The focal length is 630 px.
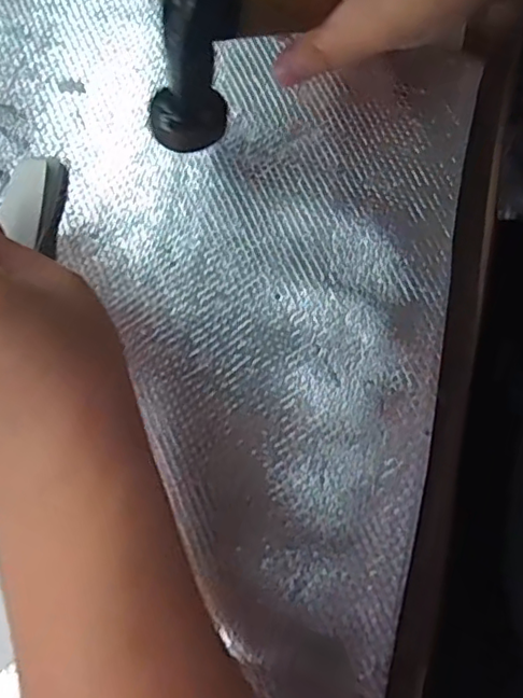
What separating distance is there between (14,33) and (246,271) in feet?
0.608

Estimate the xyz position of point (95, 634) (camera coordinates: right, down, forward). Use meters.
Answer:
(-0.048, 0.079, 0.224)

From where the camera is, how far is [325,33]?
9.45 inches

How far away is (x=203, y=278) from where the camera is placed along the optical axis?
318 millimetres

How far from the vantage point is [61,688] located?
230 millimetres

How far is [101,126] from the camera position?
0.319m

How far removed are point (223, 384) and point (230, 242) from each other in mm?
68

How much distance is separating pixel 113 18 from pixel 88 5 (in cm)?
1.7

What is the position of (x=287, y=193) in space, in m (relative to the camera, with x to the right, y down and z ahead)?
(0.014, -0.081, 0.313)

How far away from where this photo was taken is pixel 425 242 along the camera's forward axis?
1.005 feet

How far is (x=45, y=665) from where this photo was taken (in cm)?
23.5

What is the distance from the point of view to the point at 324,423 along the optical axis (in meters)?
0.313

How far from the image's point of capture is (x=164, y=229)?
1.044 ft

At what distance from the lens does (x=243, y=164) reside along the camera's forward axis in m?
0.314

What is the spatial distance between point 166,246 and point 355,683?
20.9 centimetres

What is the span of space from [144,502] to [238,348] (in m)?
0.097

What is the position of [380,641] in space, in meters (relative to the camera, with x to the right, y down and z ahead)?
(0.054, 0.119, 0.313)

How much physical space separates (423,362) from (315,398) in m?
0.054
